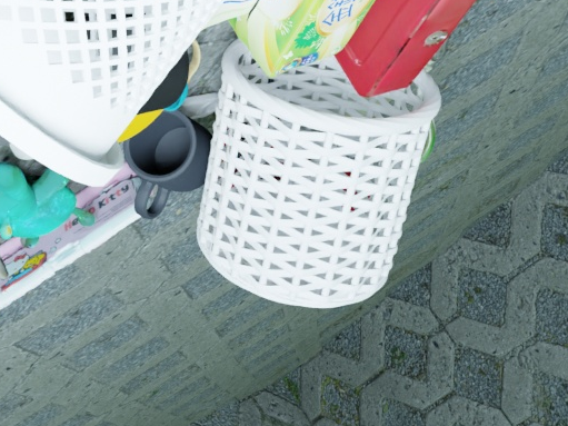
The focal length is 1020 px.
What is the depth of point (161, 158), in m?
0.935
